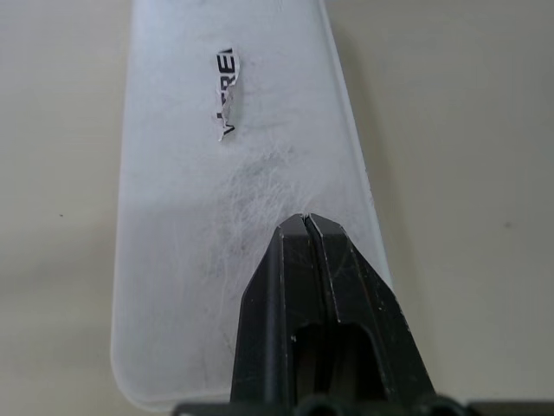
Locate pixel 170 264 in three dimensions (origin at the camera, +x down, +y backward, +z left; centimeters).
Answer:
(1.6, -10.1, 3.1)

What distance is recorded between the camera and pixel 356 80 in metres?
0.154

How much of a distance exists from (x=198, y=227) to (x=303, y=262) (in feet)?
0.150

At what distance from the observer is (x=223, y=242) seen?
103 mm

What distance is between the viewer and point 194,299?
0.097 m

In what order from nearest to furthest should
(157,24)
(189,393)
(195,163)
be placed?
(189,393) < (195,163) < (157,24)

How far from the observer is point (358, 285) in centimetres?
6.7

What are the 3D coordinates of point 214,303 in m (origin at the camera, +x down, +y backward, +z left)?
(0.026, -0.096, 0.017)

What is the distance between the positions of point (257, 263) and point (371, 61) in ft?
0.376

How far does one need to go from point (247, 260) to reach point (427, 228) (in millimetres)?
69

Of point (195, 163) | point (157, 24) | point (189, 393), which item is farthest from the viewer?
point (157, 24)

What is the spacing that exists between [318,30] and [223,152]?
64 mm

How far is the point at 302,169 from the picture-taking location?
0.110 metres

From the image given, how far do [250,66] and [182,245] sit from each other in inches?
2.74

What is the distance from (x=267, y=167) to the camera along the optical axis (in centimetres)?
11.0

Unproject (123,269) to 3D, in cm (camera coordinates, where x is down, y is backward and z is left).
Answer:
(1.8, -10.3, 4.6)

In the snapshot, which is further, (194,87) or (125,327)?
(194,87)

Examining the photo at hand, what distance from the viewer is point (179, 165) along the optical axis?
0.114 m

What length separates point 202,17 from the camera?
134 mm

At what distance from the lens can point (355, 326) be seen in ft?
0.197

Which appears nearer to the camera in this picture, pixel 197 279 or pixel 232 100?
pixel 197 279

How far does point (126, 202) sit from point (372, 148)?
0.095 metres

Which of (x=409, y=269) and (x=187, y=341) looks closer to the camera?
(x=187, y=341)
